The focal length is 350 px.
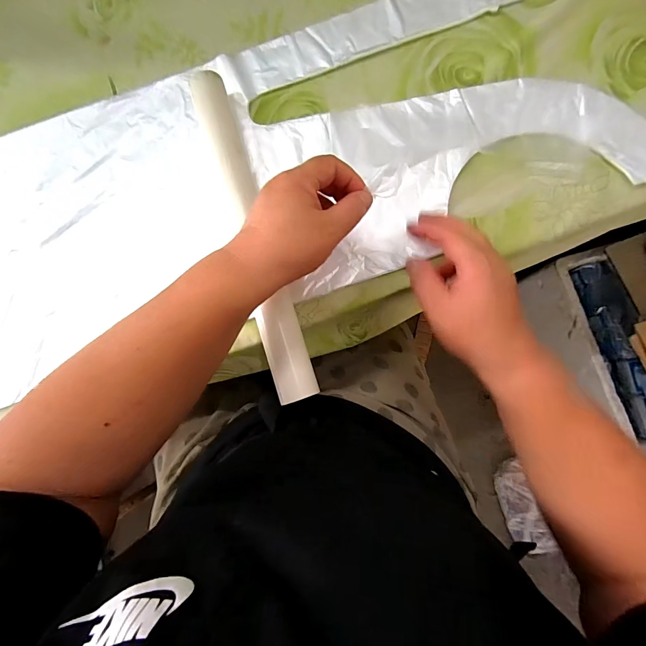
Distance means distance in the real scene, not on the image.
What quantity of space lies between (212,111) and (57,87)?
0.227m

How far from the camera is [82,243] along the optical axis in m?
0.403

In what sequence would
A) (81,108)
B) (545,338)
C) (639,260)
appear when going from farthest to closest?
(545,338) > (639,260) > (81,108)

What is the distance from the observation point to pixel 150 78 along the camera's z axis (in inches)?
16.73

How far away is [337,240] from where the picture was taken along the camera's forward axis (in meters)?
0.275

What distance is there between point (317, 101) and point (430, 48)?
0.142 metres

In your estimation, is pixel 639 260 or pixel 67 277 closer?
pixel 67 277

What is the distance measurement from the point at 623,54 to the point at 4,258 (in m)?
0.719

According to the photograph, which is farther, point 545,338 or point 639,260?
point 545,338

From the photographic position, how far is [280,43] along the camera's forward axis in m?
0.414

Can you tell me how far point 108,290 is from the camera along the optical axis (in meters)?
0.398

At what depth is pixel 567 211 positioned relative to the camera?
0.362 meters

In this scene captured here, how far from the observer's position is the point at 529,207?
14.47 inches

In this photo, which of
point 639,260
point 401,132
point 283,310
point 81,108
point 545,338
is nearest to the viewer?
point 283,310

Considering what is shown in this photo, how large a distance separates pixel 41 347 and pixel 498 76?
0.585m

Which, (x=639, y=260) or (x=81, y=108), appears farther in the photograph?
(x=639, y=260)

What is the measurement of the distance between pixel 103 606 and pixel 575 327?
2.812 ft

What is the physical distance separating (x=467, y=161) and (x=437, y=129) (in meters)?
0.048

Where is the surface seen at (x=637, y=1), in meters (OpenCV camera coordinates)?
(0.344, -0.351, 0.382)

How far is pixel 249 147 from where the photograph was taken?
15.64 inches

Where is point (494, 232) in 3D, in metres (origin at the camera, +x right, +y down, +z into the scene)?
(0.183, -0.097, 0.371)

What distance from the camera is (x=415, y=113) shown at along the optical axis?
0.386 m

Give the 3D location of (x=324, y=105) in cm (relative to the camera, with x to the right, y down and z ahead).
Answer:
(0.1, -25.0, 40.1)
